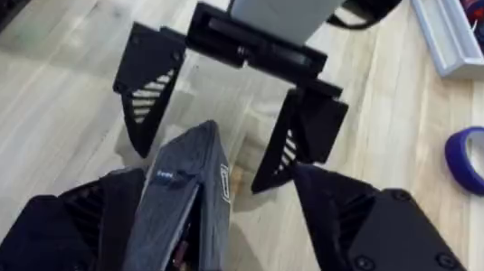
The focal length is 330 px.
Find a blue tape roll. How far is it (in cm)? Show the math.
Position in the image: (483, 137)
Edges: (474, 126), (474, 192)
Size in the image = 192 - 126 = 66 px
Real size ≈ 9.3 cm
Depth = focal length · real size / size in the image = 330 · 9.3 / 66 = 46.5 cm
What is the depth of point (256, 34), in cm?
22.9
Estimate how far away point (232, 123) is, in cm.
39.1
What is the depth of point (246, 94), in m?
0.410
